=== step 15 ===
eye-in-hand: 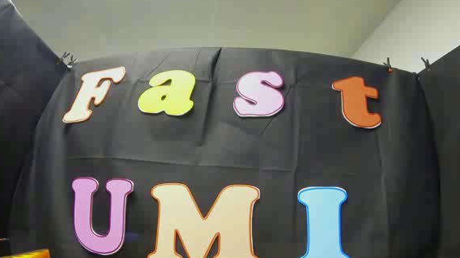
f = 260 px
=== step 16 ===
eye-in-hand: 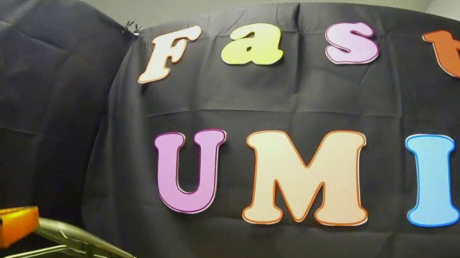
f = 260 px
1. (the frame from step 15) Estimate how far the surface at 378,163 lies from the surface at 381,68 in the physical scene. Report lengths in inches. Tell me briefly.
Approximately 21.4 inches.
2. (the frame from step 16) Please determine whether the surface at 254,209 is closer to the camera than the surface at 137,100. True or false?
True.
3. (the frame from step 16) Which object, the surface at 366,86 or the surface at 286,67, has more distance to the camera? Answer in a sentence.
It would be the surface at 286,67.
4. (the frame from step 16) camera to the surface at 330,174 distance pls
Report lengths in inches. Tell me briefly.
Around 27.3 inches.
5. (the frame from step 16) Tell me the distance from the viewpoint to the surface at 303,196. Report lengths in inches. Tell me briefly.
27.4 inches from the camera.
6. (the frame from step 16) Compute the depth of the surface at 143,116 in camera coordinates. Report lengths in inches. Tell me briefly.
41.5 inches, roughly.
